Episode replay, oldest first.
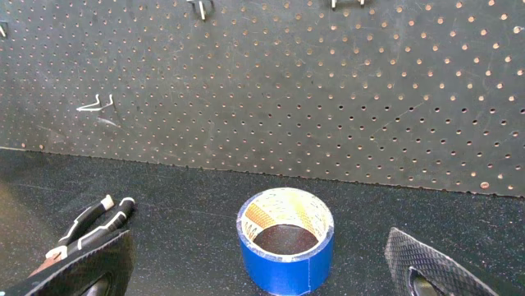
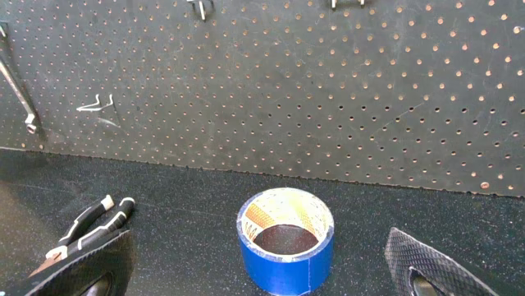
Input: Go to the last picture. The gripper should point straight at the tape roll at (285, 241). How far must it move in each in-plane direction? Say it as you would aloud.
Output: Two centimetres to the right, then fifteen centimetres down
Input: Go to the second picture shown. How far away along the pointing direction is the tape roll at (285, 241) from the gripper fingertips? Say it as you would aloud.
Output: Fourteen centimetres
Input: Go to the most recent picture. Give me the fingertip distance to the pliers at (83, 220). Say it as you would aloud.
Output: Thirty-two centimetres
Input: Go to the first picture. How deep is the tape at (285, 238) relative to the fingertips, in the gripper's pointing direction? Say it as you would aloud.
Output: Fourteen centimetres
